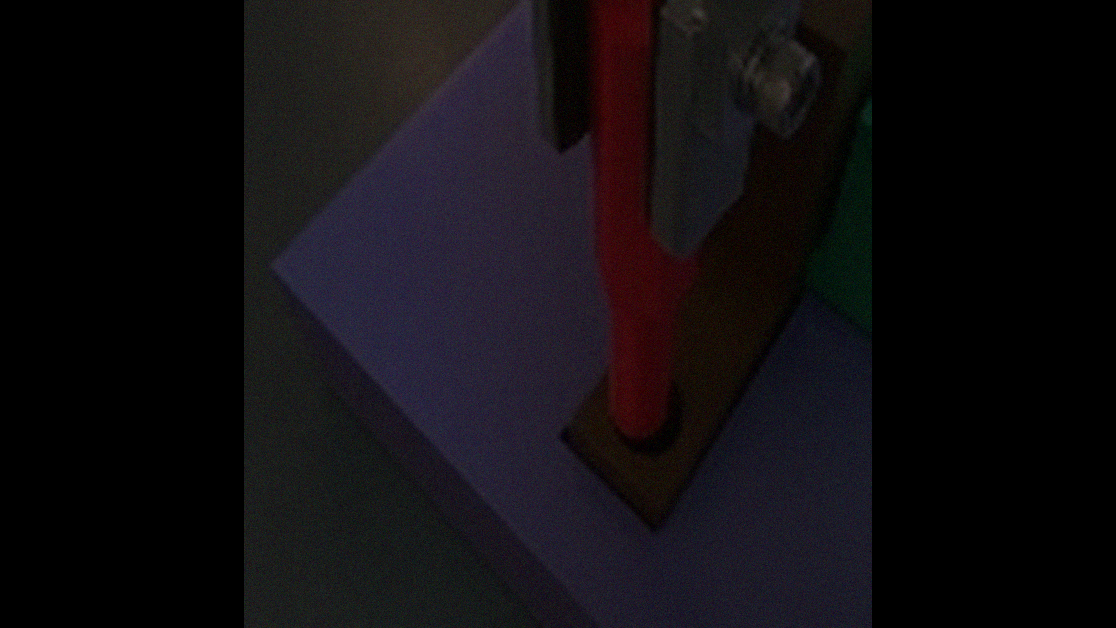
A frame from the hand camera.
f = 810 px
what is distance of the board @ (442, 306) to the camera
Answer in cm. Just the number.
24.0

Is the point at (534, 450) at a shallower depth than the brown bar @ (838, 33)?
no

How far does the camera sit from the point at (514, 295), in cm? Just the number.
24.0

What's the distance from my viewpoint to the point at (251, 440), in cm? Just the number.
28.6

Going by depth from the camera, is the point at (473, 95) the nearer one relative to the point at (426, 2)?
yes

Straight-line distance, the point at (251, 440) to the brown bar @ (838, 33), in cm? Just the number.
21.9

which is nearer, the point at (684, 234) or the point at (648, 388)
point at (684, 234)

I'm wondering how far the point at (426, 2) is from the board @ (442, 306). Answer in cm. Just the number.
17.3

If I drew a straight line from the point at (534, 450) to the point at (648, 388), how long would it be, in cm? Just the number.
3.9

